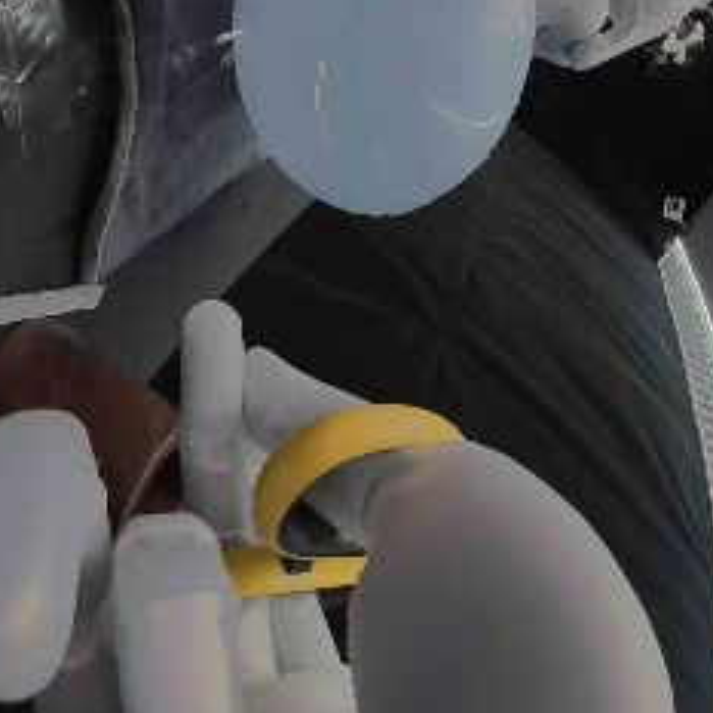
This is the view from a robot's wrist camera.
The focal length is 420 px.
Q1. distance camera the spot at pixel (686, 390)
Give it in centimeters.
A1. About 171.1 cm

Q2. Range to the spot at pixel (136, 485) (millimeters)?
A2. About 154 mm

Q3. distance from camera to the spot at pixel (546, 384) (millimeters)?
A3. About 1181 mm

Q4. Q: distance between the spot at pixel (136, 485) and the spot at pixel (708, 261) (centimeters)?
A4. About 292.1 cm

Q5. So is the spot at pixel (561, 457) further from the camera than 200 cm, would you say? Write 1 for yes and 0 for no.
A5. 0

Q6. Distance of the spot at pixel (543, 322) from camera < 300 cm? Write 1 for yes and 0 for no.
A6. 1

